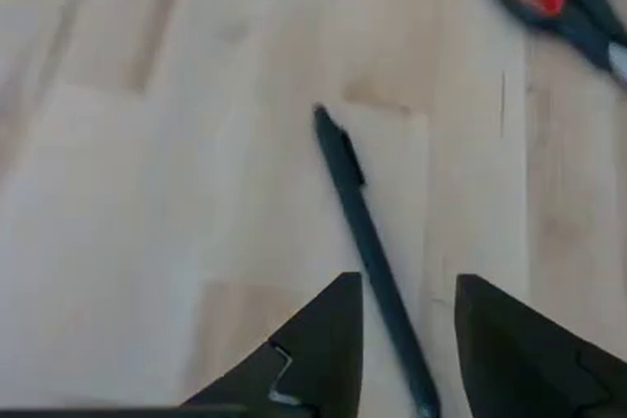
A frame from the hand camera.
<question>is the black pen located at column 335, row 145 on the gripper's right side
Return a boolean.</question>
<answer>False</answer>
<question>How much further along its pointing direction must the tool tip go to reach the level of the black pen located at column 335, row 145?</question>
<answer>The gripper's remaining advance to be level with the black pen located at column 335, row 145 is 13.5 centimeters.</answer>
